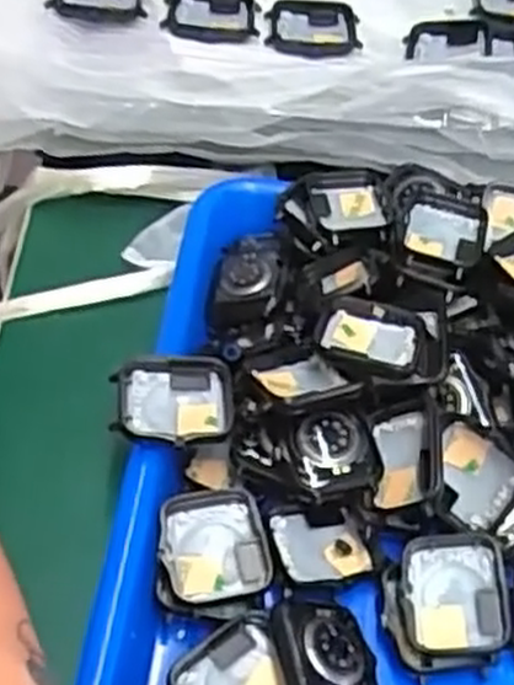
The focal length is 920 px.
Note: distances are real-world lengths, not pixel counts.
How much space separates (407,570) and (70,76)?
276mm

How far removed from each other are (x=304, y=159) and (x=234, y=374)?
159mm

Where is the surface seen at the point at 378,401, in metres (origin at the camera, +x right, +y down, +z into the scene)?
(0.048, 0.023, 0.361)

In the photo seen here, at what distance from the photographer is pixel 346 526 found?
361mm

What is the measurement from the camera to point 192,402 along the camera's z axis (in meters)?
0.365

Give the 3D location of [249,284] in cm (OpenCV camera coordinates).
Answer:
(-0.3, -2.6, 41.1)

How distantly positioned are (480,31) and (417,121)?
0.214ft

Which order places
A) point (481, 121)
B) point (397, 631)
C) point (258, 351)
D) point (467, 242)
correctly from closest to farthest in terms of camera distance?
point (397, 631), point (258, 351), point (467, 242), point (481, 121)

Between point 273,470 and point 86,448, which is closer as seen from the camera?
point 273,470

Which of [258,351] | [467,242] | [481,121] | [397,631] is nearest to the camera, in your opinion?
[397,631]

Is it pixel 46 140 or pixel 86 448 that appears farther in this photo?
pixel 46 140

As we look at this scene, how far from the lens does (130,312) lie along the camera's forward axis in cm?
43.8

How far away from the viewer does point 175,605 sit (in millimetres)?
326

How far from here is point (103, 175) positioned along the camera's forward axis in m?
0.461

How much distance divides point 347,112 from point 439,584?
9.30 inches

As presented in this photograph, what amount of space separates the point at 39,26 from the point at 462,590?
0.336 metres

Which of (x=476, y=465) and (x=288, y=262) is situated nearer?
(x=476, y=465)

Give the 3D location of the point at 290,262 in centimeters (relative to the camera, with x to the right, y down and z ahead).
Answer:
(1.6, -3.7, 42.7)

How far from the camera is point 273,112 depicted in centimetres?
44.9

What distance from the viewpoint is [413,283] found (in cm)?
39.2

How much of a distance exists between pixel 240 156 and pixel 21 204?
11.5 cm

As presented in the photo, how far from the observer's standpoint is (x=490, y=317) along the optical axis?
395mm

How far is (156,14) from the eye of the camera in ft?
1.570
